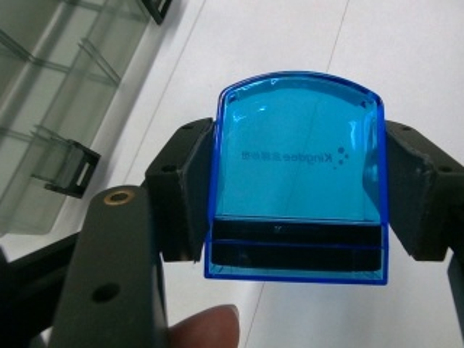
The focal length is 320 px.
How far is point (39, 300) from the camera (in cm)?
6.5
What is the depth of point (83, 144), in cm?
17.5
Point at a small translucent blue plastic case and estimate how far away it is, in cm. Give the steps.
Position in the image: (299, 200)
Opposite edges: (295, 279), (303, 72)
Size in the image = sqrt((303 - 295)^2 + (279 - 72)^2) = 207 px
Actual size ≈ 5.8 cm
Distance = focal length * actual size / size in the image = 320 * 5.8 / 207 = 9.0 cm
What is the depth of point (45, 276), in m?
0.068
